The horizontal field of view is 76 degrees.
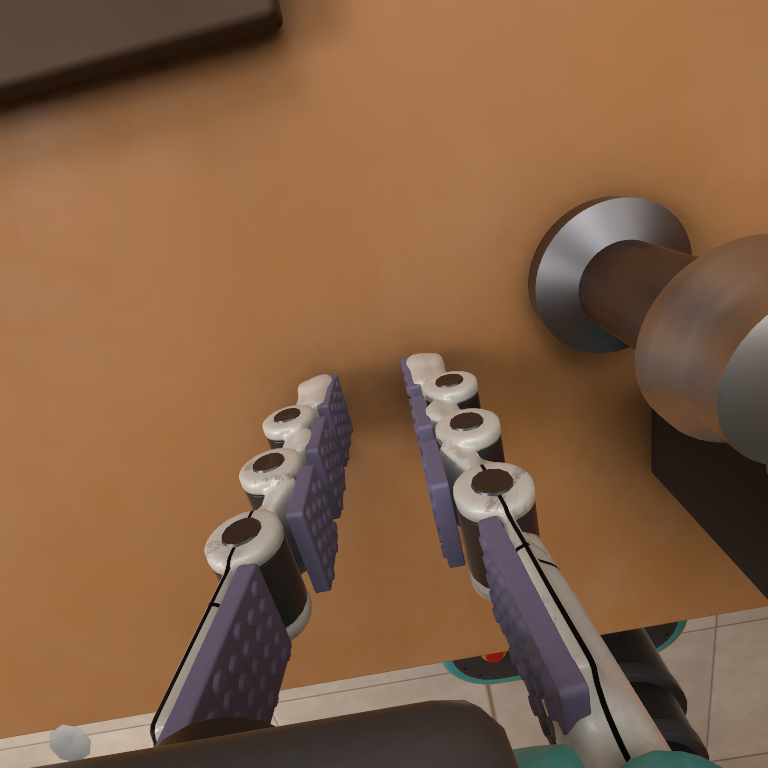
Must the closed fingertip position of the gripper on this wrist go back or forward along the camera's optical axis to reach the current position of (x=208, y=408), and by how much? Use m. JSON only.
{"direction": "forward", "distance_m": 0.026}

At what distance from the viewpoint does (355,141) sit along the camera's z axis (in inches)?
5.58

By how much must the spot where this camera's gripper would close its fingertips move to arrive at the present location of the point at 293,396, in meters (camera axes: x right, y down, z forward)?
(-0.030, -0.007, 0.025)

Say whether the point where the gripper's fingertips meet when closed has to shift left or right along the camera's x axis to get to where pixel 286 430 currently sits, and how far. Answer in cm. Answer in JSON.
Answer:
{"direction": "left", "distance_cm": 2.4}

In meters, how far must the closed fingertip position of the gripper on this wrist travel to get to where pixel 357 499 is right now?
0.056

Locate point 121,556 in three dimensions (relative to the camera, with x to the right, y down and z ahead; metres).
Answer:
(-0.108, 0.071, 0.202)

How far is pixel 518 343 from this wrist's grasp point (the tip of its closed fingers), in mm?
58

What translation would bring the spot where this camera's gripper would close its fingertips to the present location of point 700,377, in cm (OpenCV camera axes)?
(5.8, -1.3, -6.3)

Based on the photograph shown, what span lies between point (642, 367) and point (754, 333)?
22 mm

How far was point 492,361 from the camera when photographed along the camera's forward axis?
0.171m

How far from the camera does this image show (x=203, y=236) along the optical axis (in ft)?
0.497

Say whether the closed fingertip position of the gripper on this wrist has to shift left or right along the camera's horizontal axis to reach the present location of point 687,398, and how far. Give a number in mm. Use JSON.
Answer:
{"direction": "right", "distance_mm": 59}

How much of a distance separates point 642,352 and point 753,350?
0.82 inches

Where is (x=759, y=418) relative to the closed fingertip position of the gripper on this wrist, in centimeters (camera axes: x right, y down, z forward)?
(6.5, -0.6, -6.7)

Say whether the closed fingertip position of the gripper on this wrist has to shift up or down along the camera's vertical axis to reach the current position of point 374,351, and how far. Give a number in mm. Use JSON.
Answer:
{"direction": "up", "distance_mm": 23}

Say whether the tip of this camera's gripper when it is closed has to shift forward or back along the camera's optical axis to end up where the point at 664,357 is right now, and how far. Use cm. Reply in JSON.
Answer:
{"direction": "back", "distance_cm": 5.6}

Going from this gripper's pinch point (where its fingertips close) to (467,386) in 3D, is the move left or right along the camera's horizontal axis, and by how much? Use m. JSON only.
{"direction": "right", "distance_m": 0.024}

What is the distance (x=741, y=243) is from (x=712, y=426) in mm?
34

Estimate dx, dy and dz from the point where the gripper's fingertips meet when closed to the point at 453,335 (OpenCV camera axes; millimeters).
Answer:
(26, -28, 17)

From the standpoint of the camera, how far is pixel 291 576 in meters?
0.097
